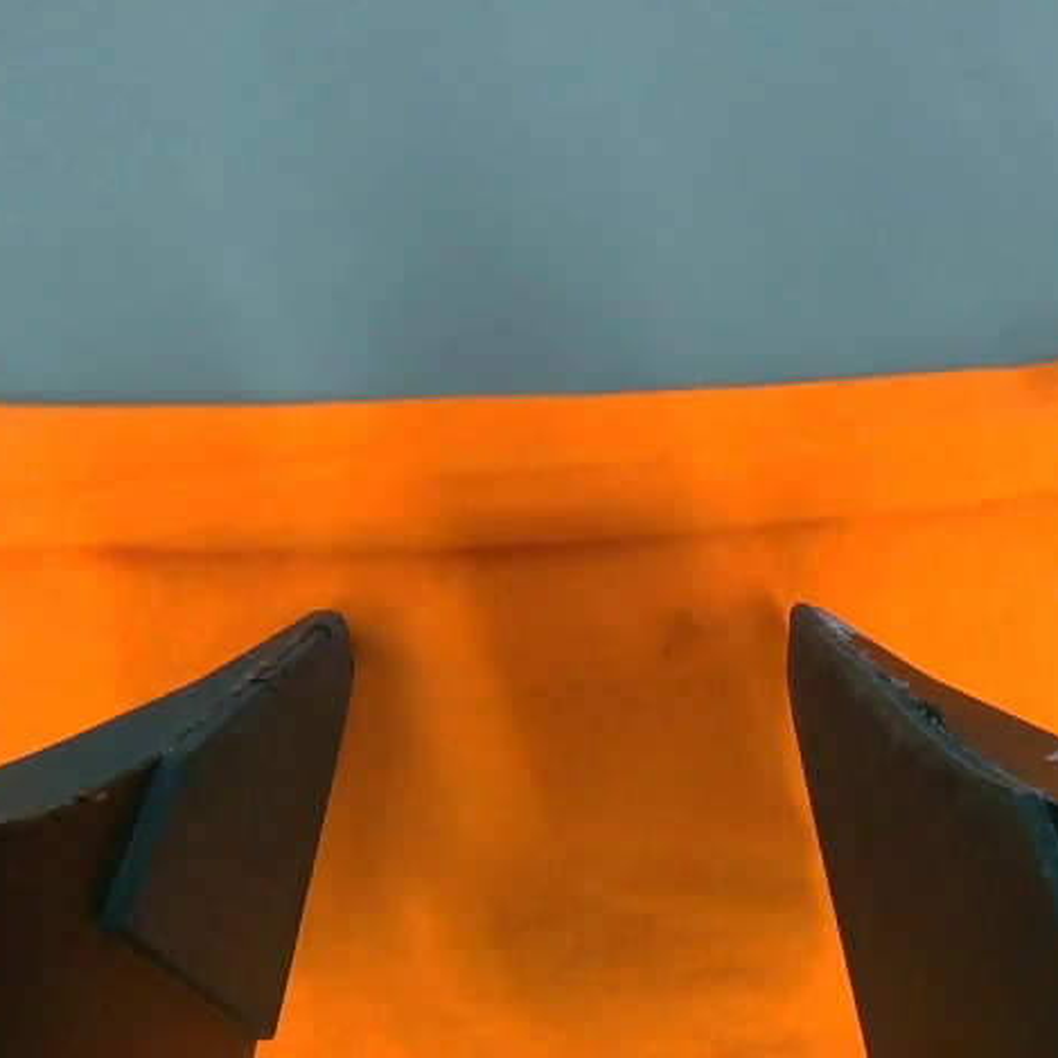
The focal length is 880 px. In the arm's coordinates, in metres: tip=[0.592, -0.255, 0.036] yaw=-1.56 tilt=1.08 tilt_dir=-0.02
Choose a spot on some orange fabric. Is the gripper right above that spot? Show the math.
Orange fabric: pixel (571, 867)
Spot straight below the gripper: (563, 634)
Error right in the picture ~ 0.002 m
Error up in the picture ~ -0.040 m
Picture right, in the arm's axes = (cos(yaw), sin(yaw)) = (cos(-1.56), sin(-1.56)) = (0.011, -1.000)
Picture up, in the arm's axes = (-sin(yaw), cos(yaw)) = (1.000, 0.011)
Move = error right * picture right + error up * picture up = 0.002 * (0.011, -1.000) + (-0.040) * (1.000, 0.011) = (-0.040, -0.002) m
Goal = tip + move = (0.592, -0.255) + (-0.040, -0.002) = (0.552, -0.257) m
Length of the move = sqrt((-0.040)**2 + (-0.002)**2) = 0.040 m
Lined up (within 0.02 m)? 0.040 >= 0.02, so no
